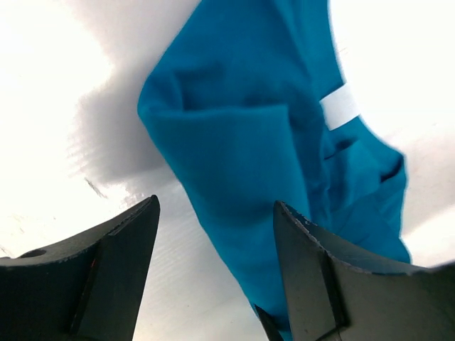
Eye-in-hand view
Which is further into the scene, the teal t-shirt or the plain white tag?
the plain white tag

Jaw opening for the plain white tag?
25 millimetres

